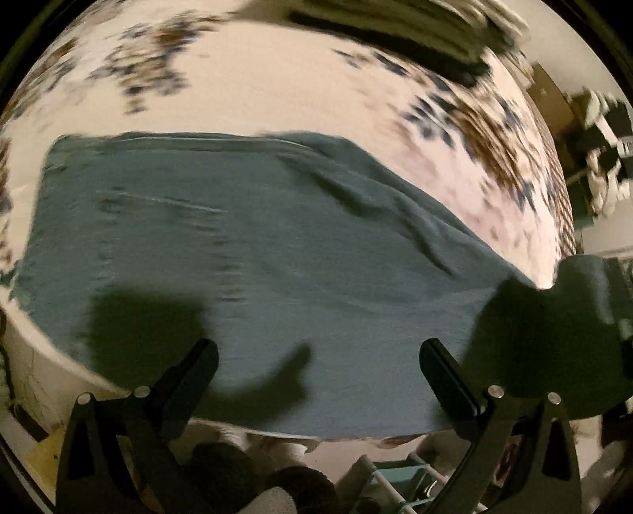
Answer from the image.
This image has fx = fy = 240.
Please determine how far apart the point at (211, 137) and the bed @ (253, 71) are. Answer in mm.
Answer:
The actual distance between the point at (211, 137) and the bed @ (253, 71) is close to 71 mm.
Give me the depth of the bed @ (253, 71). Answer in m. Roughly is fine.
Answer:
The depth of the bed @ (253, 71) is 0.14 m.
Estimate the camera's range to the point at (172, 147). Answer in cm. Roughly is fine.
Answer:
In camera coordinates, the point at (172, 147) has a depth of 13 cm.
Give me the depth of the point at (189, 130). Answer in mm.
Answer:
The point at (189, 130) lies at roughly 130 mm from the camera.
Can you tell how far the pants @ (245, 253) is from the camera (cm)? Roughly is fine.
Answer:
In this image, the depth of the pants @ (245, 253) is roughly 15 cm.
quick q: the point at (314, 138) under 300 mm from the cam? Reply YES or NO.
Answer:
YES
